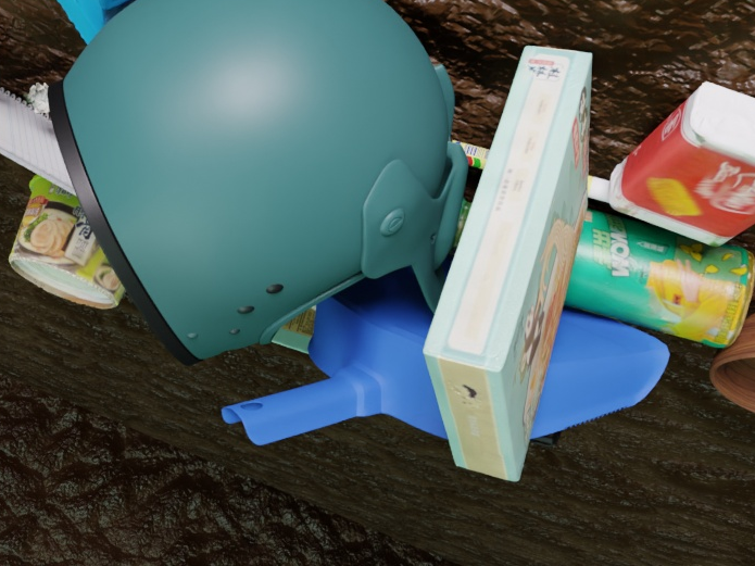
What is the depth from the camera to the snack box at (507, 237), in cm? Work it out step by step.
Edge pixels: (562, 50), (458, 467)
True size across the line of sight ≈ 23.4 cm
Apparent size = sqrt((562 - 458)^2 + (467 - 50)^2) = 430 px
Focal length ≈ 1000 px
Depth = focal length * true size / apparent size = 1000 * 23.4 / 430 = 54.4 cm
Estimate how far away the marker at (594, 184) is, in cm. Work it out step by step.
Edge pixels: (464, 154), (608, 191)
True size across the line of sight ≈ 9.6 cm
Apparent size = sqrt((608 - 464)^2 + (191 - 154)^2) = 149 px
Depth = focal length * true size / apparent size = 1000 * 9.6 / 149 = 64.4 cm
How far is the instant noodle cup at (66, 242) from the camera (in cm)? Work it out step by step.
Edge pixels: (16, 231), (124, 294)
True size across the line of sight ≈ 12.7 cm
Apparent size = sqrt((124 - 16)^2 + (294 - 231)^2) = 125 px
Depth = focal length * true size / apparent size = 1000 * 12.7 / 125 = 101.6 cm
